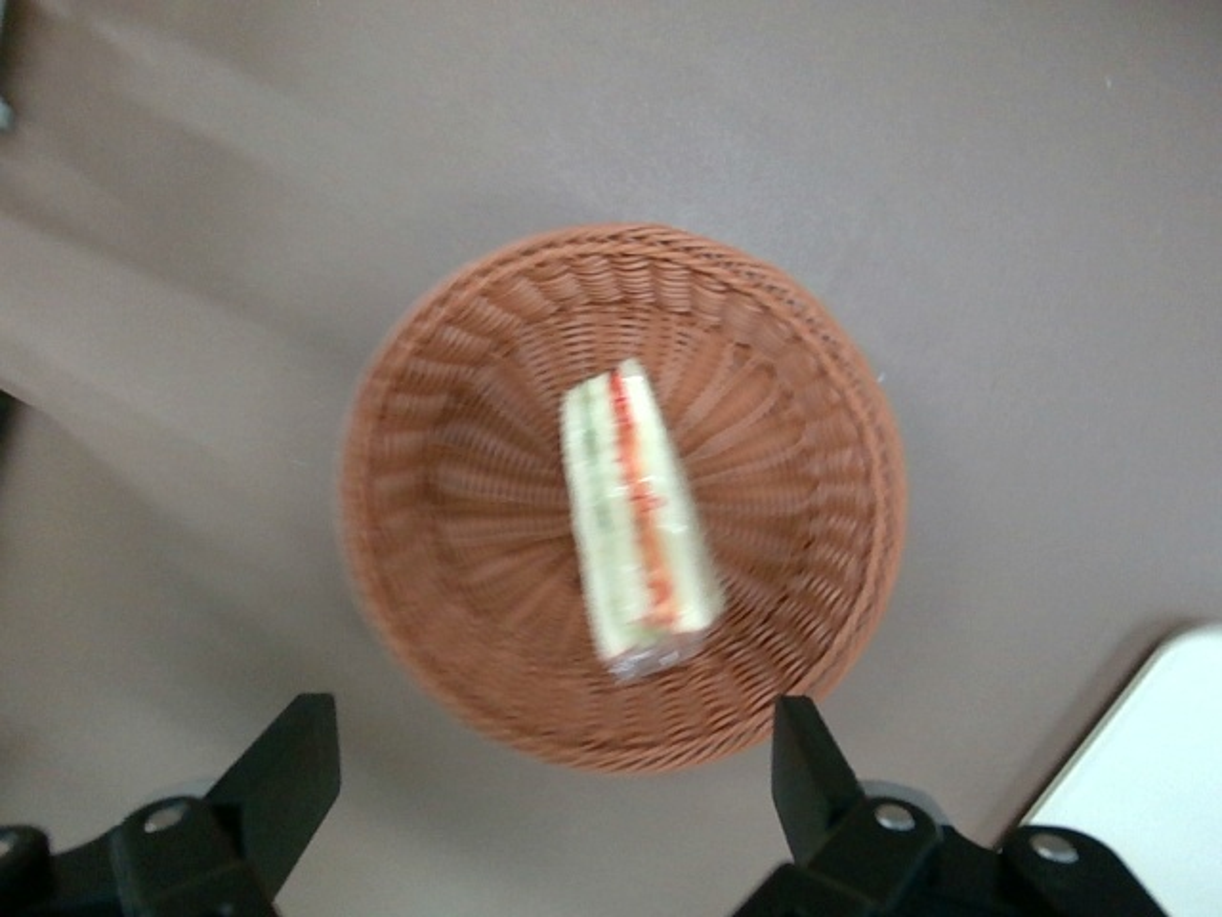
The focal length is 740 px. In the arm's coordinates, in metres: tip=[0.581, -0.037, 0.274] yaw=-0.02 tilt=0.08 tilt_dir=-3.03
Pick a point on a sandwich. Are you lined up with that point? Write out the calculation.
Sandwich: at (638, 516)
Going straight down, the gripper lands at: (618, 515)
Error right in the picture ≈ 0.010 m
Error up in the picture ≈ 0.000 m
Picture right, in the arm's axes = (cos(yaw), sin(yaw)) = (cos(-0.02), sin(-0.02)) = (1.000, -0.020)
Picture up, in the arm's axes = (-sin(yaw), cos(yaw)) = (0.020, 1.000)
Move = error right × picture right + error up × picture up = 0.010 × (1.000, -0.020) + 0.000 × (0.020, 1.000) = (0.010, 0.000) m
Goal = tip + move = (0.581, -0.037) + (0.010, 0.000) = (0.591, -0.037) m
Length of the move = √(0.010² + 0.000²) = 0.010 m
Lined up (within 0.02 m)? 0.010 < 0.02, so yes
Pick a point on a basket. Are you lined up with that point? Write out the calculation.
Basket: at (449, 402)
Going straight down, the gripper lands at: (618, 515)
Error right in the picture ≈ -0.099 m
Error up in the picture ≈ 0.046 m
Picture right, in the arm's axes = (cos(yaw), sin(yaw)) = (cos(-0.02), sin(-0.02)) = (1.000, -0.020)
Picture up, in the arm's axes = (-sin(yaw), cos(yaw)) = (0.020, 1.000)
Move = error right × picture right + error up × picture up = -0.099 × (1.000, -0.020) + 0.046 × (0.020, 1.000) = (-0.098, 0.048) m
Goal = tip + move = (0.581, -0.037) + (-0.098, 0.048) = (0.483, 0.011) m
Length of the move = √((-0.098)² + 0.048²) = 0.109 m
Lined up (within 0.02 m)? 0.109 ≥ 0.02, so no
